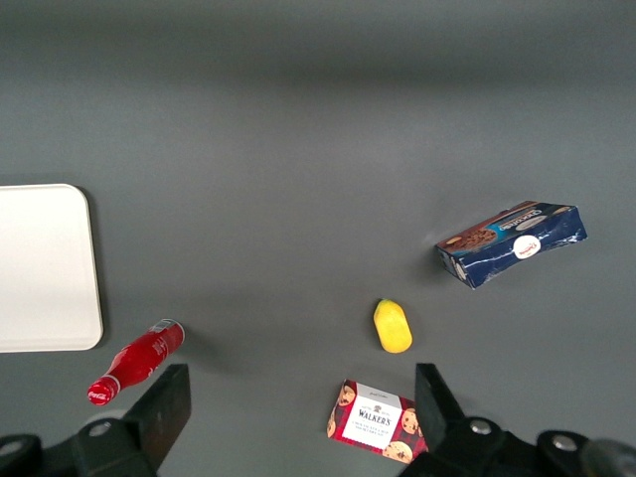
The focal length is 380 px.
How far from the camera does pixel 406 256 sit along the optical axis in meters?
0.588

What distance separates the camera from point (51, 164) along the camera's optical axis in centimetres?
58.1

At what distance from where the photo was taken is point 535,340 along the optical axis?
600 mm

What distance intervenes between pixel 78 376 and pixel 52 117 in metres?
0.412

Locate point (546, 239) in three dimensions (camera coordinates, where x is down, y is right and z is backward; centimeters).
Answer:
(0.1, 25.7, -43.7)

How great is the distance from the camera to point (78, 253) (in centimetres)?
59.6

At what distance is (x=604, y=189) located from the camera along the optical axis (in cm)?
56.9

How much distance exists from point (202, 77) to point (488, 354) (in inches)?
24.06

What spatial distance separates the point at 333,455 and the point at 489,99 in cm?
61.2

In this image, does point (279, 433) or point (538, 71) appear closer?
point (538, 71)

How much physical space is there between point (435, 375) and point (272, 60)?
21.21 inches

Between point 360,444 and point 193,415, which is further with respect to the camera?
point 193,415

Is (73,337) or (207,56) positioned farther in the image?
(73,337)

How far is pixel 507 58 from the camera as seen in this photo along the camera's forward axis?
549 millimetres

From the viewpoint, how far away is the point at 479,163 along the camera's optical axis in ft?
1.864

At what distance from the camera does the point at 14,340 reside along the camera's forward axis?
2.022ft

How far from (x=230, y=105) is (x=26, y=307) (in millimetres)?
460

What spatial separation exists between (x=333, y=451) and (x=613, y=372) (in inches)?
18.43

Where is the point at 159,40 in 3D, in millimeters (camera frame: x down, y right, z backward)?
(-291, -238, -554)

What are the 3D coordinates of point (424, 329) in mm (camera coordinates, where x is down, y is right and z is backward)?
(142, 161, -601)

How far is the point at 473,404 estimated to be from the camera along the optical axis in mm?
616
